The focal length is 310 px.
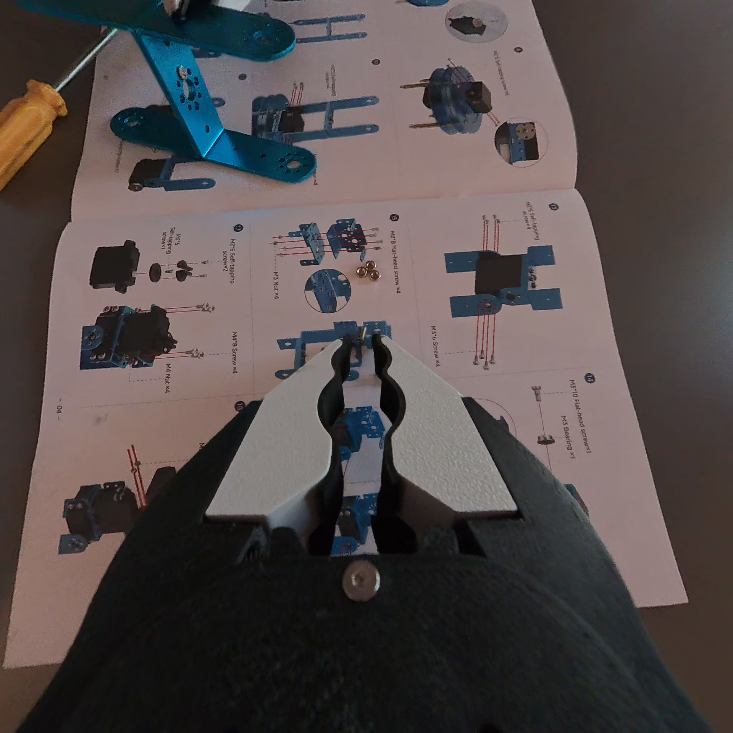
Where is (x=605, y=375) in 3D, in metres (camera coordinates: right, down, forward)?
(0.119, 0.005, 0.153)

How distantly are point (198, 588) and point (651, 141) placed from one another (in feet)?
0.961

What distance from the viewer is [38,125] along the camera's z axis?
0.576ft

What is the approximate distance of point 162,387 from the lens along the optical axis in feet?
0.493

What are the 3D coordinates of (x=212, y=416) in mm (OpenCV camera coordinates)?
(-74, 24, 148)

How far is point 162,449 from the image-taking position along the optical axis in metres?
0.144

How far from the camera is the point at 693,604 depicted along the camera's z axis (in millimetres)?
131

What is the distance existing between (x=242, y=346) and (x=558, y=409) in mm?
159

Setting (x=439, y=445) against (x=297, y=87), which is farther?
(x=297, y=87)

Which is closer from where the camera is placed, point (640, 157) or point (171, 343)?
point (171, 343)

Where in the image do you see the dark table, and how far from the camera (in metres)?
(654, 159), 0.181 metres

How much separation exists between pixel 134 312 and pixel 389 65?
8.39 inches

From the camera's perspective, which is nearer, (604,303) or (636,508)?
(636,508)

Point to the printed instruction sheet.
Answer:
(159, 416)

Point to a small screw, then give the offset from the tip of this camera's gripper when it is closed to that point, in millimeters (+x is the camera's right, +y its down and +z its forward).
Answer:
[361,338], offset (-1, -1, 3)

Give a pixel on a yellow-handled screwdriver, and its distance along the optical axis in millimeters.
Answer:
(28, 119), 172 millimeters

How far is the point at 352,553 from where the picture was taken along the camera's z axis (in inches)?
5.33

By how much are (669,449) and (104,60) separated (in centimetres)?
39.0

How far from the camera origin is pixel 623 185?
177mm

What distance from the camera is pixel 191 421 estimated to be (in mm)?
147

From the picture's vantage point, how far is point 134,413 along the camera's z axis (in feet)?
0.485
